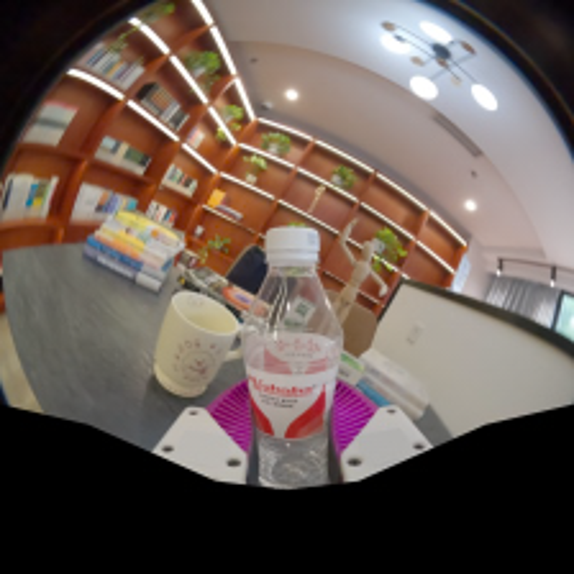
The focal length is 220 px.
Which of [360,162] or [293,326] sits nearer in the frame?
[293,326]

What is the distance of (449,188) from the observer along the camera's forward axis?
1732 millimetres

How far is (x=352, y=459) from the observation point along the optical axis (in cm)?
6.1

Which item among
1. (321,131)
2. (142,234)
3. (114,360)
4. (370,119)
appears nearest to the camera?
(114,360)

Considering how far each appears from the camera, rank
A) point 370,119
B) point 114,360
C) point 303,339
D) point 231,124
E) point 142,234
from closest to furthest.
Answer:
point 303,339
point 114,360
point 142,234
point 370,119
point 231,124

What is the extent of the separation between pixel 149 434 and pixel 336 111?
2503mm

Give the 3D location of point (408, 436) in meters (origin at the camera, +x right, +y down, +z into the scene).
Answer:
(0.050, 0.063, 0.066)

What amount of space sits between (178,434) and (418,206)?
286.8cm

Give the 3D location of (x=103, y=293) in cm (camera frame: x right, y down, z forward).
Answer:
(-33.2, 1.3, 29.9)

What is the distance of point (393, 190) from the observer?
2295mm

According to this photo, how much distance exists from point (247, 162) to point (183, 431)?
2836 millimetres

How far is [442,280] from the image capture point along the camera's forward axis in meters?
2.422

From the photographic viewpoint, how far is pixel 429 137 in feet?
4.234

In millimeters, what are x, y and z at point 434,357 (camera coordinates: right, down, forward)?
(608, 296, 748)

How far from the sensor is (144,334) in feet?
0.960

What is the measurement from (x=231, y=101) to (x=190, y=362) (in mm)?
2751

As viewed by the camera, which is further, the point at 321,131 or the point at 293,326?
the point at 321,131

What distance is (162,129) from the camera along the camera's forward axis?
1.147m

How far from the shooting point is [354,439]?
0.074 m

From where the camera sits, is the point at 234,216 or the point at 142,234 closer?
the point at 142,234

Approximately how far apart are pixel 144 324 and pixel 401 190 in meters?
2.691

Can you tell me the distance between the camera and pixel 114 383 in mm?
176

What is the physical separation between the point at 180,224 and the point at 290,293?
9.278 feet
